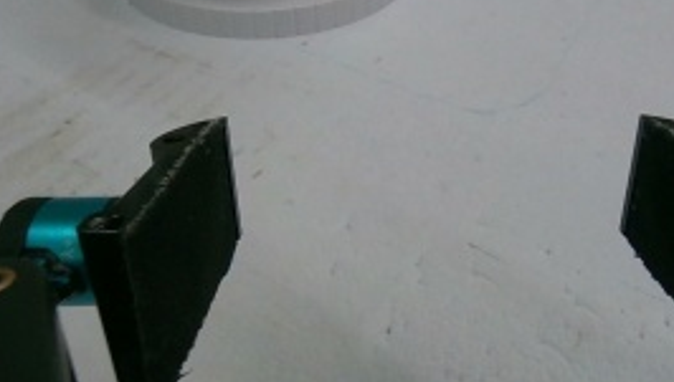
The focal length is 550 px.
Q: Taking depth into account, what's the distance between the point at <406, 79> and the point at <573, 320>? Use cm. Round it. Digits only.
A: 13
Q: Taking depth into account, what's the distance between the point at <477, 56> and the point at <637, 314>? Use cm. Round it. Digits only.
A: 14
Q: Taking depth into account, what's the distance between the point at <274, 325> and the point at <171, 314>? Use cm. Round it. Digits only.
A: 9
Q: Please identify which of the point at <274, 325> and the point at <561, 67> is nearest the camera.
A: point at <274, 325>
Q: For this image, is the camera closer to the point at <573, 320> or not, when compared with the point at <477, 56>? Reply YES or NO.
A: YES
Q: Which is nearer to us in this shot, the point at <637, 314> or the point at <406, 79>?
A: point at <637, 314>
